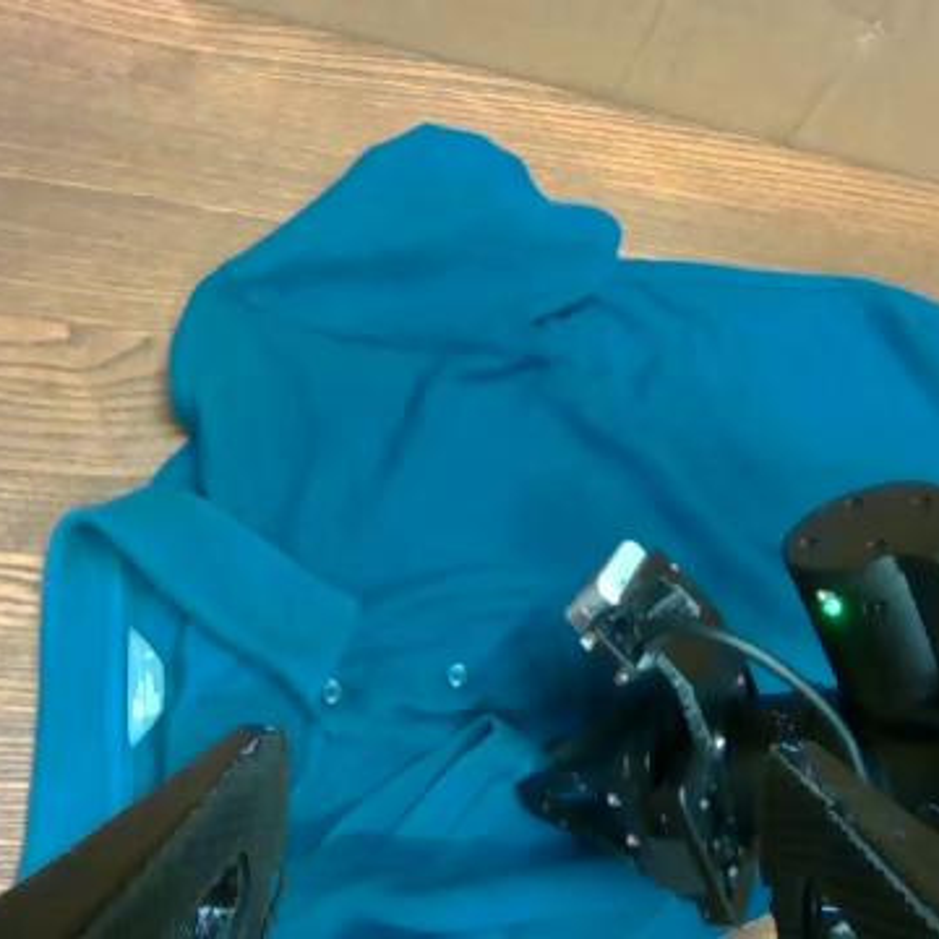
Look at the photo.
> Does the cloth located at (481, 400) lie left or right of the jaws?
Left for the cloth located at (481, 400).
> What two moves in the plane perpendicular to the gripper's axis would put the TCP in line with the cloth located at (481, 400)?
Shift 30 mm left and 105 mm down.
